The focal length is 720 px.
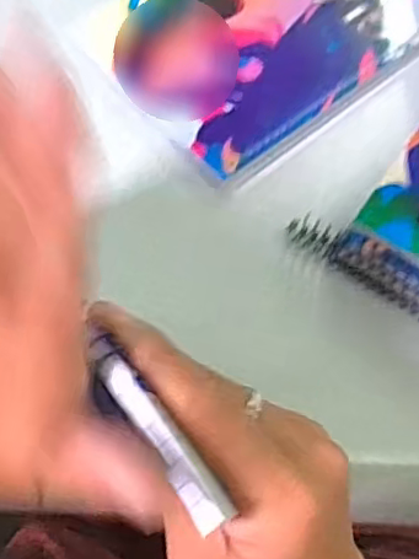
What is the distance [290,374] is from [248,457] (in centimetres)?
15.8

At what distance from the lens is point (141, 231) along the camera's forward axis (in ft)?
1.27

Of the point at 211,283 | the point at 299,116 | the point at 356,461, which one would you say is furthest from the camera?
the point at 299,116

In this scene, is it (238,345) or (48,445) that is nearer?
(48,445)

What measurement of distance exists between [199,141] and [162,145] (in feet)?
0.07

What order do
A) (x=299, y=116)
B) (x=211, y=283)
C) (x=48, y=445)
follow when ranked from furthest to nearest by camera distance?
1. (x=299, y=116)
2. (x=211, y=283)
3. (x=48, y=445)

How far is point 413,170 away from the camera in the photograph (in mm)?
371

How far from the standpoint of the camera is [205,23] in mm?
452

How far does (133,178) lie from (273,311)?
10.7cm

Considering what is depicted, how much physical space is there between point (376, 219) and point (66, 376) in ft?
0.68

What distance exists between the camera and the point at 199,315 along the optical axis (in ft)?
1.23

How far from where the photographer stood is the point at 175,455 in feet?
0.66

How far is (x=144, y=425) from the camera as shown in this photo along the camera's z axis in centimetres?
20.5

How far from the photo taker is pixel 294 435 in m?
0.22

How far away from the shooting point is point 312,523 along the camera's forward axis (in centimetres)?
21.1

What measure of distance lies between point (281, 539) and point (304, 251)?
0.683 ft

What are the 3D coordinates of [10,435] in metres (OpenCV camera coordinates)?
(-0.058, 0.045, 0.208)

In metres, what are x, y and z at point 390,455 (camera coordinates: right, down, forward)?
(0.087, 0.085, 0.349)

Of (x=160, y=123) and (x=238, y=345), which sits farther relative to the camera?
(x=160, y=123)

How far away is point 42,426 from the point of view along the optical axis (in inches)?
8.01

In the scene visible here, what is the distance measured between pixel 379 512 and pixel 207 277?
146mm

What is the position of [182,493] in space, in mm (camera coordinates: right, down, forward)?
(-7, 59, 197)

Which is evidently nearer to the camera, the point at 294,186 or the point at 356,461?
the point at 356,461
